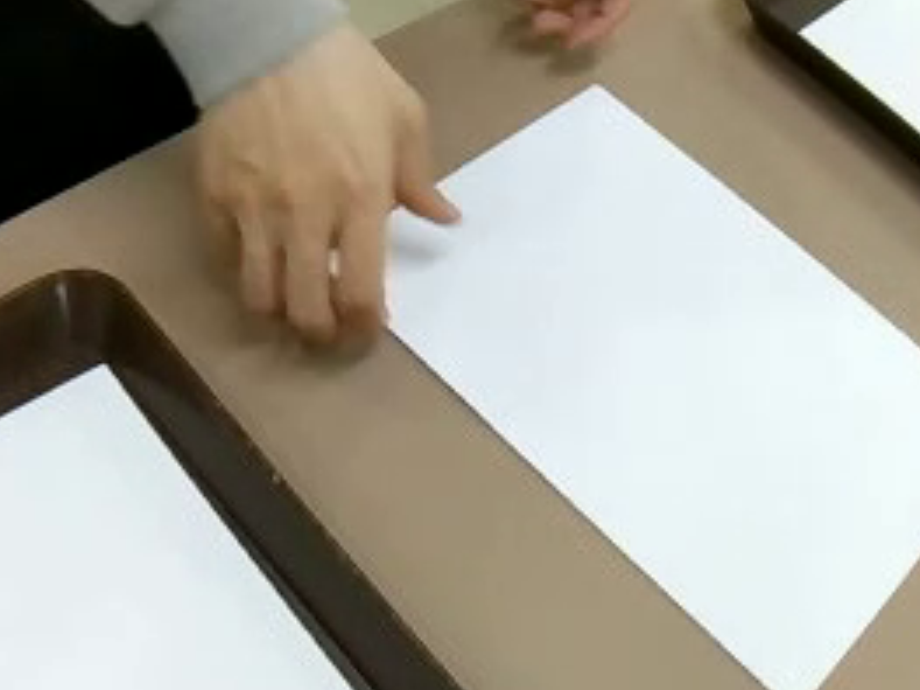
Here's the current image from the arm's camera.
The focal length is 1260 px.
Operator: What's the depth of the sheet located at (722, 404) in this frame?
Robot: 58.9 cm
